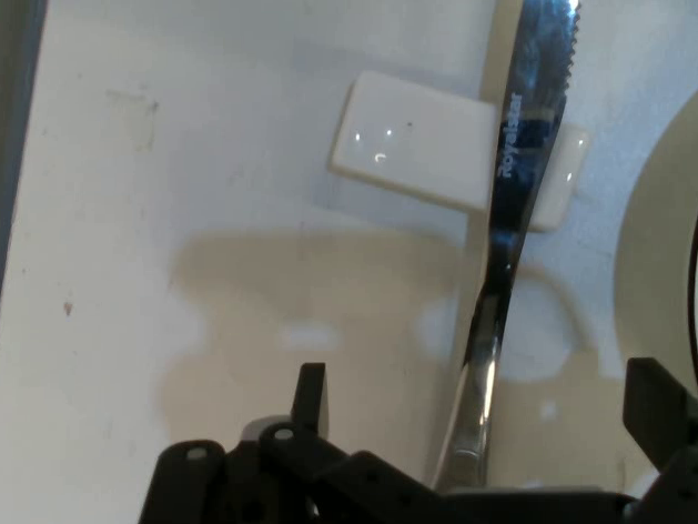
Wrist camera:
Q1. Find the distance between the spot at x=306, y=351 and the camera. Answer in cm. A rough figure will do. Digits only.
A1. 23

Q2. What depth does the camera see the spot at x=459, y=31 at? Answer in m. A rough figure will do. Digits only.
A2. 0.22

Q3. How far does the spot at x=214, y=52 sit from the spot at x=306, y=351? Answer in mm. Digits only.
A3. 107

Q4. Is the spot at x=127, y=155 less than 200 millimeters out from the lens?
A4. nope

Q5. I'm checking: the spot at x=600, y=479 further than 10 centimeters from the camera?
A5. yep

